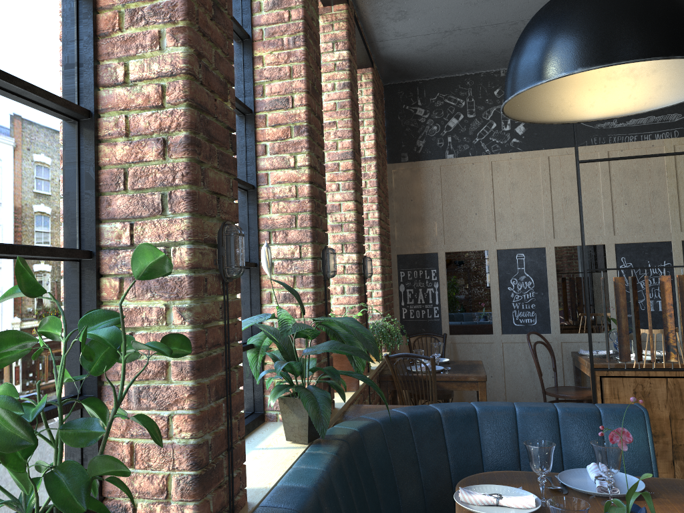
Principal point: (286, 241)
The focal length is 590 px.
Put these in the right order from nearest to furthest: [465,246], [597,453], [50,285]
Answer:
[50,285] → [597,453] → [465,246]

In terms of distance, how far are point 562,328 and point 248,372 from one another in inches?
147

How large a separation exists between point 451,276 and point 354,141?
2205 millimetres

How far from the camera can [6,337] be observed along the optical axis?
2.85ft

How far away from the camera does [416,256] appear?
5.57 metres

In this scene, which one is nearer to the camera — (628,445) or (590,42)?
(590,42)

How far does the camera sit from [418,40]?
474 centimetres

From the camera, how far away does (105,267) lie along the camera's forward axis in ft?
4.63

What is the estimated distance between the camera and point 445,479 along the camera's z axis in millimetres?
2538

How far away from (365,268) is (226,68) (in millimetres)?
2360

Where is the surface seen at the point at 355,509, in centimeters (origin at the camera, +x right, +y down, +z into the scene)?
(24, 90, 198)

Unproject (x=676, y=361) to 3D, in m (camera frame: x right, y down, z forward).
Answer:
(2.26, 0.69, 3.40)

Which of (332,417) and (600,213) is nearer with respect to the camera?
(332,417)

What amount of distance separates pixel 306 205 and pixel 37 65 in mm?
1412

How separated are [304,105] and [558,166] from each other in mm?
3580

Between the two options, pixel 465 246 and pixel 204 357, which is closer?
pixel 204 357

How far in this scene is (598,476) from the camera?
206 centimetres

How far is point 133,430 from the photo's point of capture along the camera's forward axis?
1.37m

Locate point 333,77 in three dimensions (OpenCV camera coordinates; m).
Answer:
(0.30, -1.06, 3.80)

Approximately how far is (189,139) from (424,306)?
4.49 metres

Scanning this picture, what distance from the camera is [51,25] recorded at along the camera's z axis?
1360mm

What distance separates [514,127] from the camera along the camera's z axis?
5.41 metres

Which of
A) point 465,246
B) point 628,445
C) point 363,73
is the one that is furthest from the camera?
point 465,246
